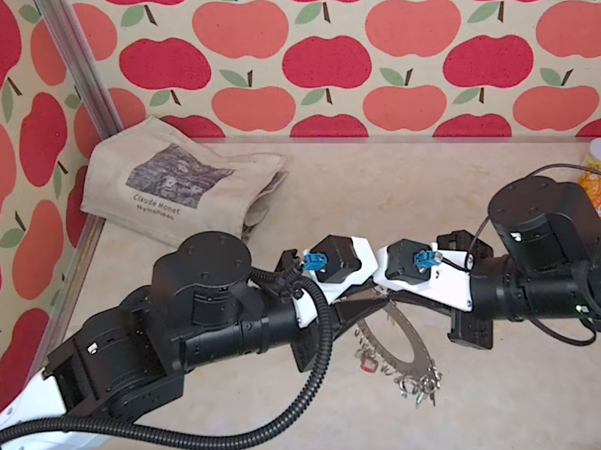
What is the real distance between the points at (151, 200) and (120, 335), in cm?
65.1
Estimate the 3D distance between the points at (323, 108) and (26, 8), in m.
0.594
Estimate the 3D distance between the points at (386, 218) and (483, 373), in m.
0.360
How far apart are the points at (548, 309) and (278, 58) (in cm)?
83.2
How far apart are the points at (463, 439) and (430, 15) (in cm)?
75.7
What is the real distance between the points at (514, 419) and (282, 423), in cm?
61.4
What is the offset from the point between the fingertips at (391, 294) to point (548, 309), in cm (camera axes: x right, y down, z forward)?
11.7, -1.2, -12.5
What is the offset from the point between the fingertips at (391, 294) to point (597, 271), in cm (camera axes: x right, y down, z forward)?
13.7, -4.9, -16.9
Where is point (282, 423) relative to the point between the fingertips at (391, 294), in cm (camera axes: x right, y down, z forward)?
-9.1, 4.4, -21.1
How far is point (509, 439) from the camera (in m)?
0.825
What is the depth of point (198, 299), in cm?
40.1
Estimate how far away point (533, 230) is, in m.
0.393
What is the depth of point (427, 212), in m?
1.110
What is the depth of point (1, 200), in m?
0.870
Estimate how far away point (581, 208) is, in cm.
38.7
